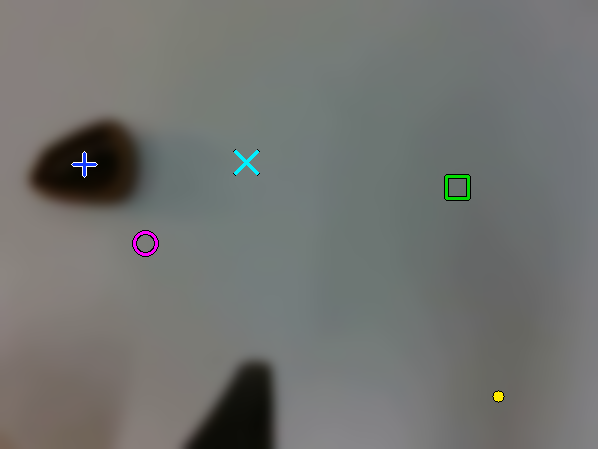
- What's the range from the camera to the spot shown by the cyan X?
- approx. 503 mm
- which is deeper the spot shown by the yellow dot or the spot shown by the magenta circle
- the spot shown by the magenta circle
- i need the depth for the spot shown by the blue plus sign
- approx. 508 mm
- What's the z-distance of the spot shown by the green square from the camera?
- approx. 463 mm
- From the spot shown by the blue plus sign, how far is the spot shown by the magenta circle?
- approx. 90 mm
